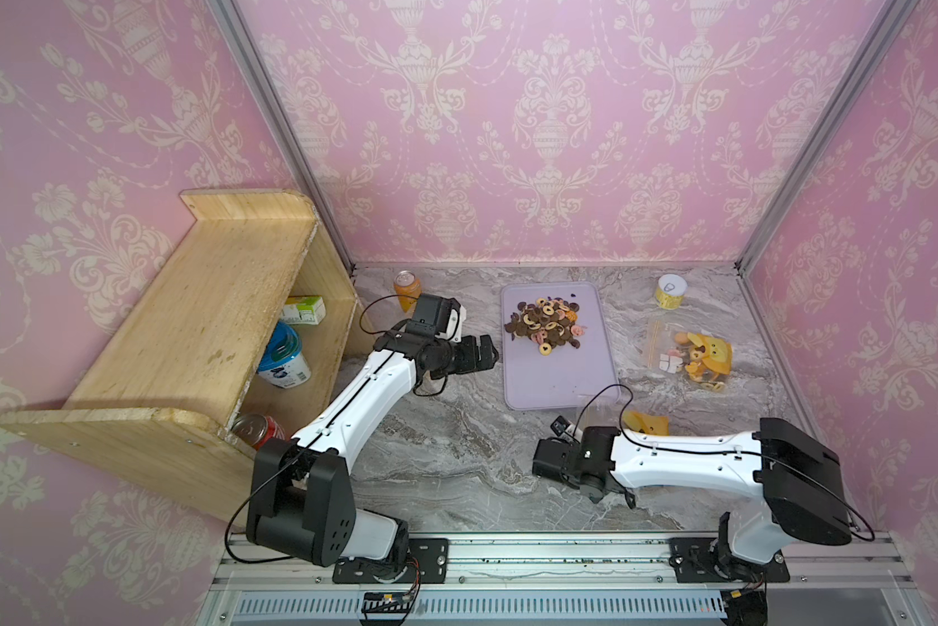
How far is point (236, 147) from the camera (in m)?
0.802
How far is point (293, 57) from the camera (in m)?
0.830
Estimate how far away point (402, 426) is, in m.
0.921
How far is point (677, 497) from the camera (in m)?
0.825
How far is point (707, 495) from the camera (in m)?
0.826
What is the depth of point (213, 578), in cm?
74.7
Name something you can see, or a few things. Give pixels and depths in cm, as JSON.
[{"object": "yellow tin can", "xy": [670, 290], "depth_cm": 109.9}, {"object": "green white carton box", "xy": [307, 310], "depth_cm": 79.1}, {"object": "blue lid white tub", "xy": [282, 365], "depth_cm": 68.3}, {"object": "wooden shelf unit", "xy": [253, 311], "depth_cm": 58.3}]
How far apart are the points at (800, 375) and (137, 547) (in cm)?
133.2
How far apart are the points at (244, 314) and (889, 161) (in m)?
1.135
